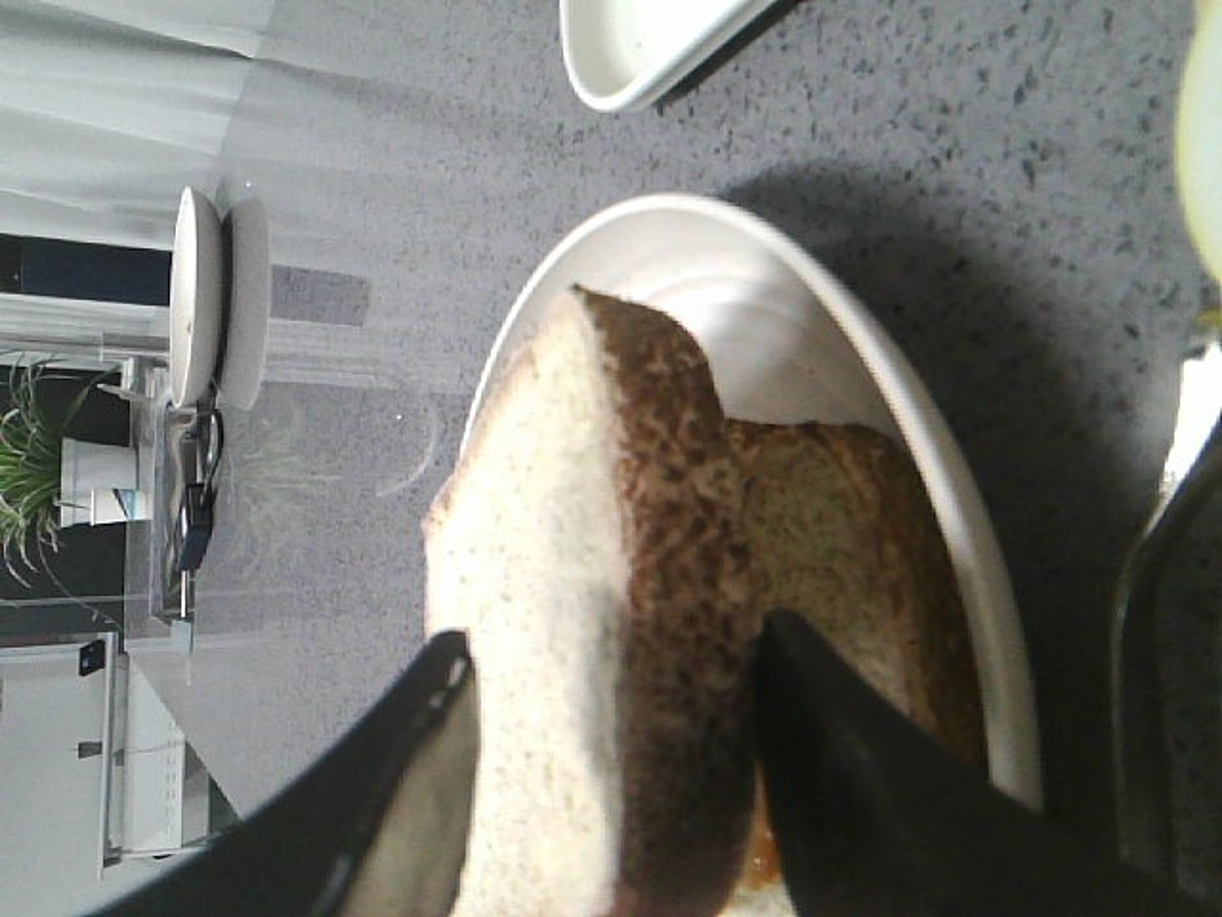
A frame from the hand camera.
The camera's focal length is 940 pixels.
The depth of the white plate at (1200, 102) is 0.10 meters.
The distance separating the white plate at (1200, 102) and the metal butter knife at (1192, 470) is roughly 0.04 meters.
